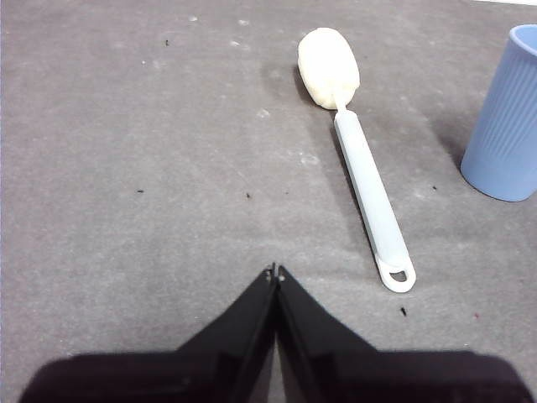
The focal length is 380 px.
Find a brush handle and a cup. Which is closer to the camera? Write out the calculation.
Brush handle: at (392, 258), depth ≈ 23.0 cm
Cup: at (498, 165), depth ≈ 27.2 cm
Depths: 23.0 < 27.2
Closer to the camera: brush handle
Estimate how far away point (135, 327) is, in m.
0.188
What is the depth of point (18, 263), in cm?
20.8
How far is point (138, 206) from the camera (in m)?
0.247
